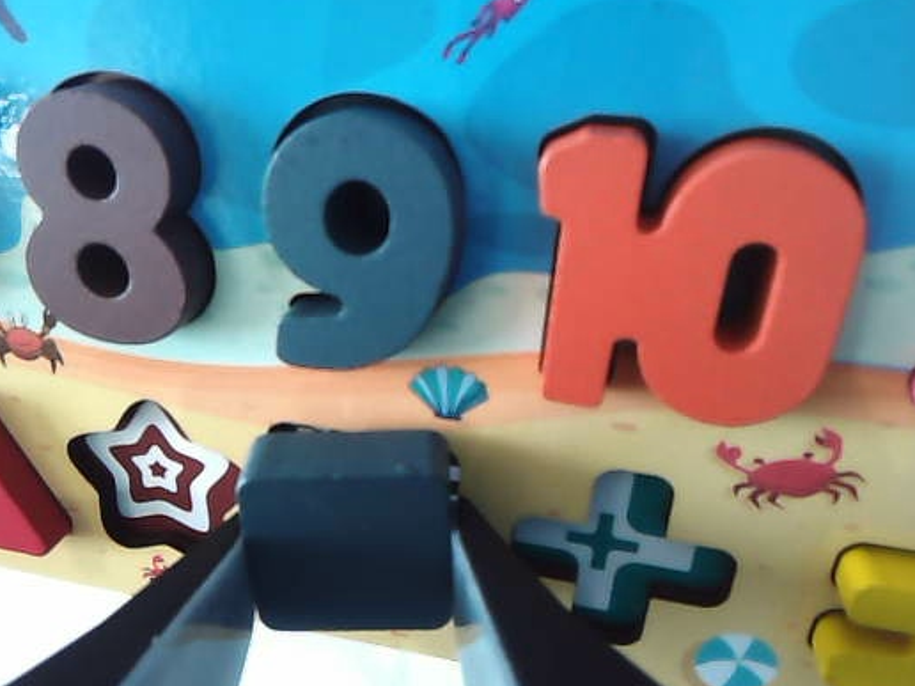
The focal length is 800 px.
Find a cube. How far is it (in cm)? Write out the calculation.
Pixel: (350, 527)
Endpoints: (242, 531), (451, 527)
Span in the image = √((451 - 242)² + (531 - 527)²) = 209 px
Actual span ≈ 3.0 cm
Depth = focal length · actual span / span in the image = 800 · 3.0 / 209 = 11.5 cm
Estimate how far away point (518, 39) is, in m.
0.115
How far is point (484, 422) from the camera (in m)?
0.143
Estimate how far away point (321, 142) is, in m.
0.119
